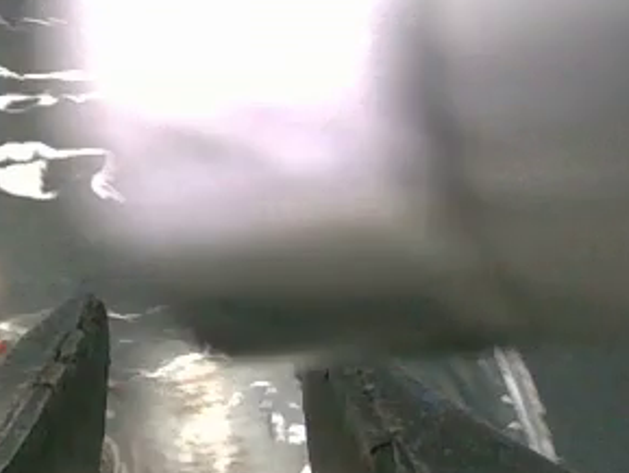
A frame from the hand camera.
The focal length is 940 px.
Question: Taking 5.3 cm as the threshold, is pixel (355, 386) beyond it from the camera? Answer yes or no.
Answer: yes

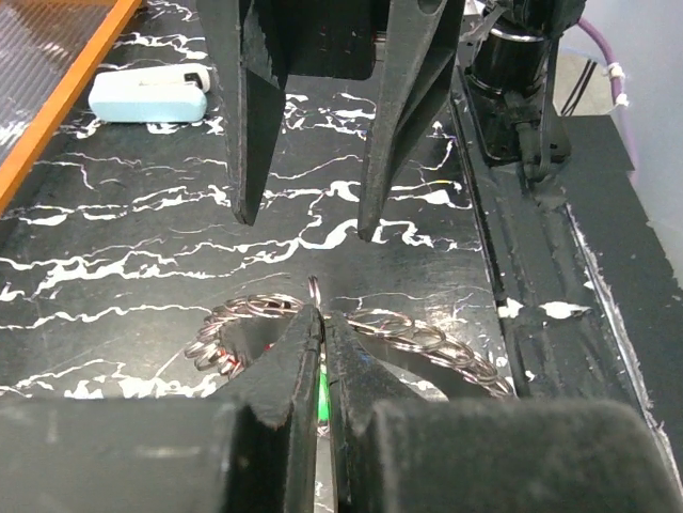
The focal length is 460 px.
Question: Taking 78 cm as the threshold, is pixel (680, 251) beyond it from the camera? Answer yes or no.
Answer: no

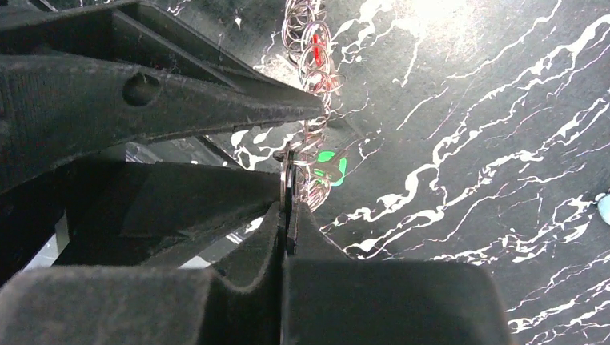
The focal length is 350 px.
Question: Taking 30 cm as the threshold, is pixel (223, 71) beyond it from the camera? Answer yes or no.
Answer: no

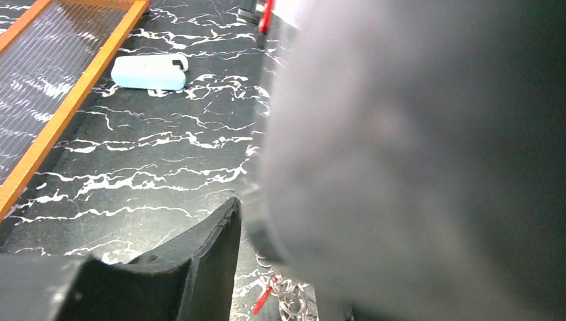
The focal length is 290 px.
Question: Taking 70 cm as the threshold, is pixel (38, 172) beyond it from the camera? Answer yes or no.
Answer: no

